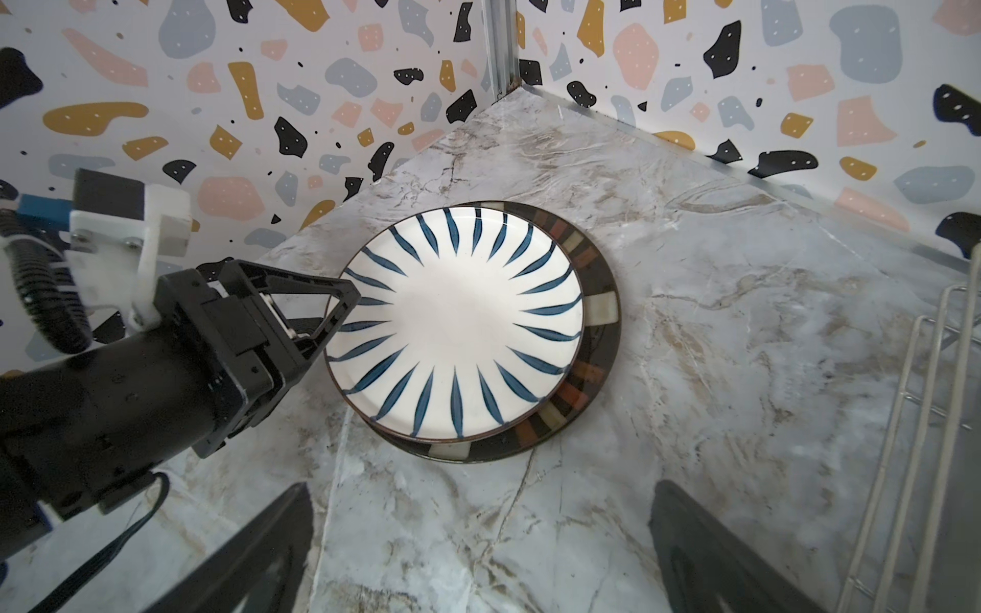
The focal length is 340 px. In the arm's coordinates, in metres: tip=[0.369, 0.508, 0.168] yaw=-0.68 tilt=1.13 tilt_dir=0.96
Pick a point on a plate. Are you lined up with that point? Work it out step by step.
Plate: at (454, 346)
Going straight down, the gripper lands at: (516, 550)
Gap right in the image ≈ -0.038 m
Gap up in the image ≈ 0.117 m
Image right, in the arm's axes = (cos(yaw), sin(yaw)) = (cos(-0.68), sin(-0.68)) = (0.778, -0.629)
Image up, in the arm's axes = (-sin(yaw), cos(yaw)) = (0.629, 0.778)
Move = gap right × image right + gap up × image up = -0.038 × (0.778, -0.629) + 0.117 × (0.629, 0.778) = (0.044, 0.115) m
Target = tip + move = (0.369, 0.508) + (0.044, 0.115) = (0.413, 0.623) m
Length of the move = √(0.044² + 0.115²) = 0.123 m
Lined up (within 0.02 m)? 0.123 ≥ 0.02, so no
